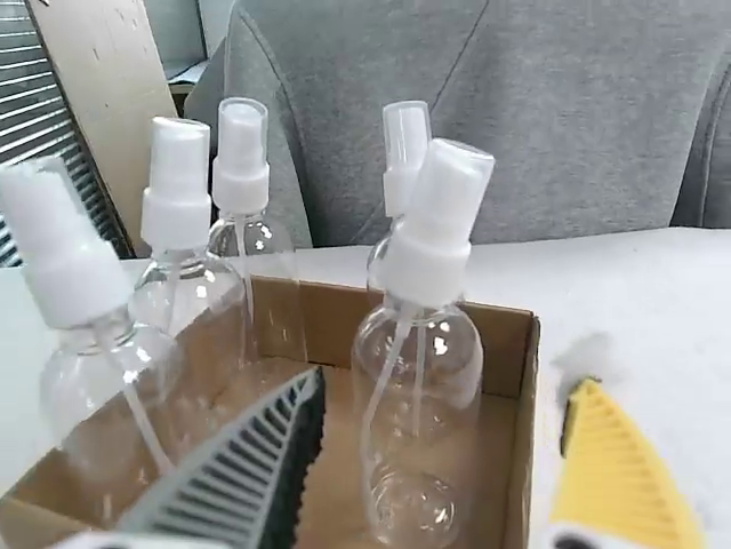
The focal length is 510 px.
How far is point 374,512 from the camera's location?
0.655 ft

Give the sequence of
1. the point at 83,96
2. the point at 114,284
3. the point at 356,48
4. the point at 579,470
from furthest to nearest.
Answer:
the point at 83,96 → the point at 356,48 → the point at 114,284 → the point at 579,470

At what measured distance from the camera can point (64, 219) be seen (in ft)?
0.426

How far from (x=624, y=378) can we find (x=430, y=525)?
0.138 meters

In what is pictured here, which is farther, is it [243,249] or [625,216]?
[625,216]

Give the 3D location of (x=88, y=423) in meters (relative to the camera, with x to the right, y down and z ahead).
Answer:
(-0.079, 0.042, 0.148)

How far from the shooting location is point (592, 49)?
36.0cm

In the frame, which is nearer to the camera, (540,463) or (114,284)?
(114,284)

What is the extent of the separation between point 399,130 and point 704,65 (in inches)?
12.12

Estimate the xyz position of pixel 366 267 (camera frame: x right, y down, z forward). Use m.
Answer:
(0.000, -0.006, 0.395)

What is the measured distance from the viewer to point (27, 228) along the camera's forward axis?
5.03 inches

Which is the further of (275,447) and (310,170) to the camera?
(310,170)

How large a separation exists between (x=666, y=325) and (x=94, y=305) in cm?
30.6

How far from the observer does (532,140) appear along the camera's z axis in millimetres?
389

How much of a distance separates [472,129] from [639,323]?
179mm

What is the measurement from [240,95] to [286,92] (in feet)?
0.110

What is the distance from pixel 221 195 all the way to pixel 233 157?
1.6 centimetres

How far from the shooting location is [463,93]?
1.236 ft

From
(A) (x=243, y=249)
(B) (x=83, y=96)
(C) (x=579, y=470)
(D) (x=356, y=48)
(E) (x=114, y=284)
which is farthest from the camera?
(B) (x=83, y=96)

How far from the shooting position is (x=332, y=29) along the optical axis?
36.4 cm

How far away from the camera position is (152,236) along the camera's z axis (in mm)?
182

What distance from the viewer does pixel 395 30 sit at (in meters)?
0.361

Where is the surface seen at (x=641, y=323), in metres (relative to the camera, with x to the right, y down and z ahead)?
(0.166, 0.029, 0.313)
